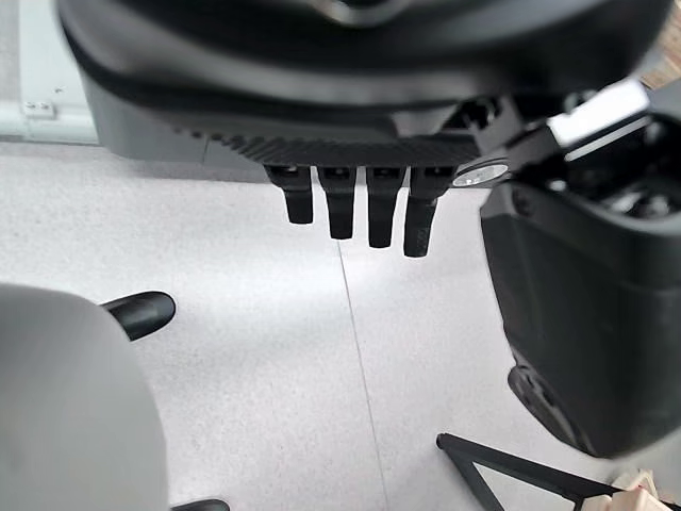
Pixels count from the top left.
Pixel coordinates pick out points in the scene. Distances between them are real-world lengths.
The segment joining pixel (380, 149) and pixel (228, 378) has a length of 57.0 cm.
The z-distance from the camera to pixel (341, 134) is 6.3 cm.
Pixel (477, 429) has a depth from the camera of 80.8 cm.
The camera sees pixel (228, 378) at a depth of 55.3 cm.
Depth-wise, of pixel (416, 230) and pixel (372, 155), the nearer is pixel (372, 155).
Relative to the camera, pixel (344, 292) sits at a depth of 69.4 cm.
